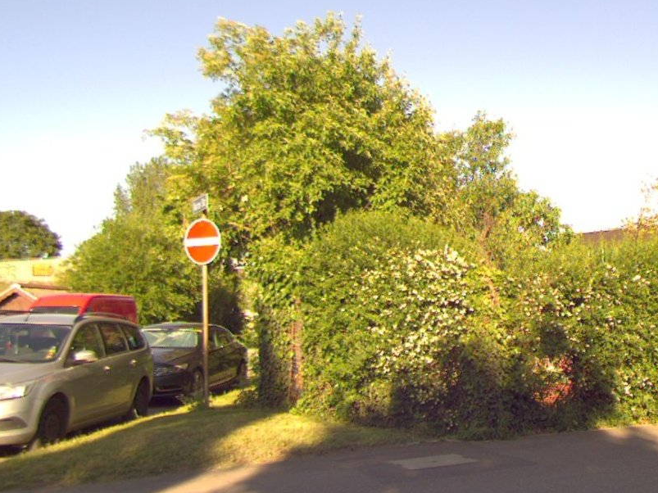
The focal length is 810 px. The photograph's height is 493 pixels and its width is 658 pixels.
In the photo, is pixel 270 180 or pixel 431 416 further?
pixel 270 180

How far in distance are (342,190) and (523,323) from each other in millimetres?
4953

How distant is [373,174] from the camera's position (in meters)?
13.4

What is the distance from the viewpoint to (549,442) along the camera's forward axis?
313 inches

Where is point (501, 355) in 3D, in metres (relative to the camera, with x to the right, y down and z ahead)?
(1.96, 1.19, 9.03)

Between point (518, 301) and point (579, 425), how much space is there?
1.55 metres

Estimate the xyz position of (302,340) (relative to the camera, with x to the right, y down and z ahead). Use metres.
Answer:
(-0.30, 1.11, 10.12)

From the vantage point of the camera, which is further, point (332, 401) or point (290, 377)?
point (290, 377)

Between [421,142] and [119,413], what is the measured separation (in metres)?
6.08

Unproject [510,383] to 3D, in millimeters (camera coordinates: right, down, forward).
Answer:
(2055, 1500, 8932)

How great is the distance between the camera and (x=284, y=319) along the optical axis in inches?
443

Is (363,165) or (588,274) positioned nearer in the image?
(588,274)

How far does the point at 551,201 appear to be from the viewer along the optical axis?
27.0 metres

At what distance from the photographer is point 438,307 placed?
30.1 feet

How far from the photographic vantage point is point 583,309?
9079mm

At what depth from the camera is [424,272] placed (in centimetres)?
915

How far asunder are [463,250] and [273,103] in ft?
17.0

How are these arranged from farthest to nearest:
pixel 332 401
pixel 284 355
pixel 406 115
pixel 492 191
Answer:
pixel 492 191
pixel 406 115
pixel 284 355
pixel 332 401

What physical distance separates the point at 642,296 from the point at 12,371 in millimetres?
7088

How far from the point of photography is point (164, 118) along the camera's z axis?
15480 mm

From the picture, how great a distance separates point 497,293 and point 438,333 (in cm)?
83

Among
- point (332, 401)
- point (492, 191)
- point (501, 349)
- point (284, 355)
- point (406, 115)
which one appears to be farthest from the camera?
point (492, 191)

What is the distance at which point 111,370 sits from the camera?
11.0 meters
